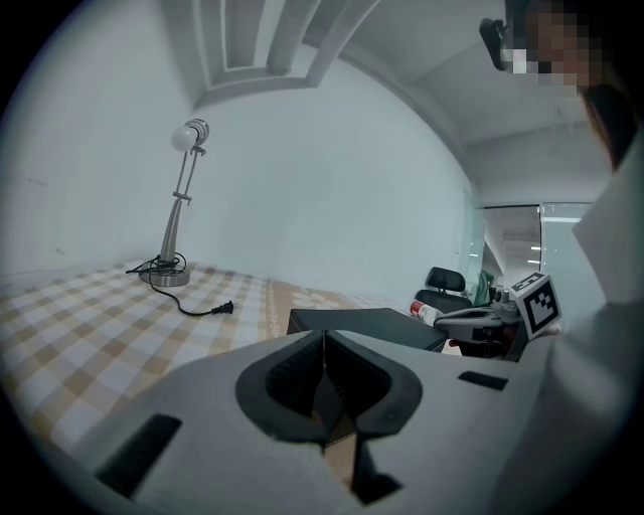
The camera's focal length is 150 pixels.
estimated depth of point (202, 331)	8 inches.
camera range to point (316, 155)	27 inches.
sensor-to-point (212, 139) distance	19 inches.
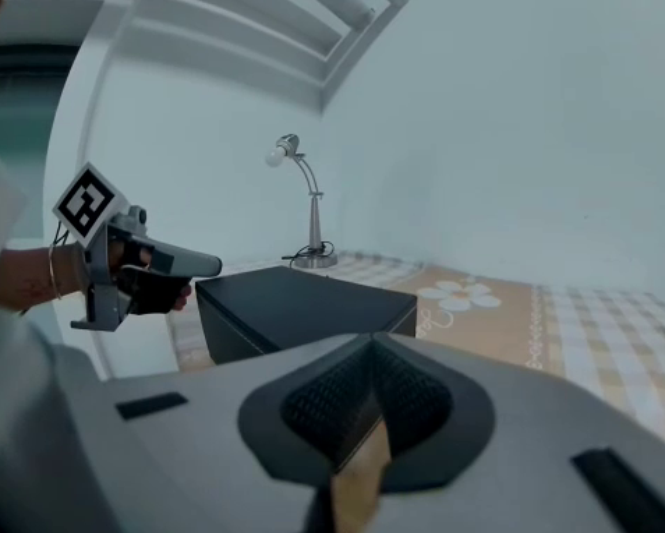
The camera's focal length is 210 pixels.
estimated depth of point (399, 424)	3 inches.
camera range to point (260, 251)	34 inches.
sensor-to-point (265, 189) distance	33 inches.
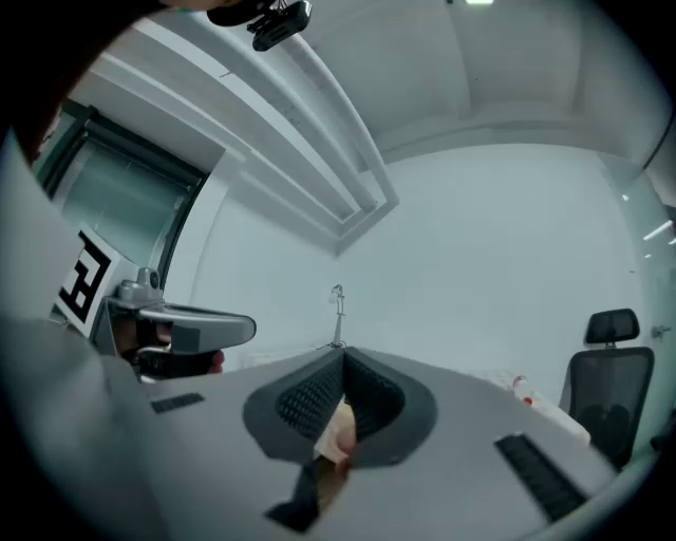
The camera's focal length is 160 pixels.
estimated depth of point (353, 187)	43 inches.
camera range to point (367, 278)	46 inches.
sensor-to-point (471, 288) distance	30 inches.
